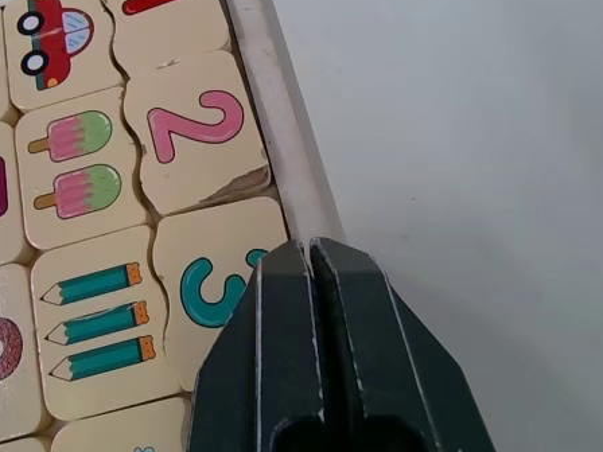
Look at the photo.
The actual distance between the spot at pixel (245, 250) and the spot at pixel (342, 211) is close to 2.3 centimetres.
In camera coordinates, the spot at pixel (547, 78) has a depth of 12.3 centimetres.
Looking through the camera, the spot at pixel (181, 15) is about 12.5 centimetres away.
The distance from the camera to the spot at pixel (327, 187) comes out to 11.5 centimetres.
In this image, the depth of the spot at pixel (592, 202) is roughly 11.4 centimetres.
